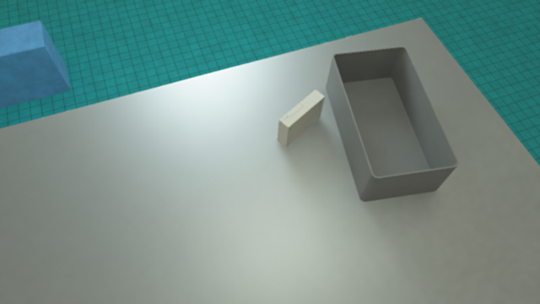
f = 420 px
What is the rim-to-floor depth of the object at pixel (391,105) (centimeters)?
about 10 cm
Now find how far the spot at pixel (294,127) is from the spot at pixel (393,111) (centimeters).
about 25 cm
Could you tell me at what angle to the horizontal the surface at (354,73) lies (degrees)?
about 90°
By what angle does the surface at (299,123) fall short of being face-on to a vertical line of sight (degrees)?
about 89°
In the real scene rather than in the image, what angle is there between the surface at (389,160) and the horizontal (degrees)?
about 0°
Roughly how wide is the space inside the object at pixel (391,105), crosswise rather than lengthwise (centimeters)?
about 16 cm
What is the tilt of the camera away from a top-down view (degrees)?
about 31°
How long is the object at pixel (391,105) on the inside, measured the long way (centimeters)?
about 29 cm
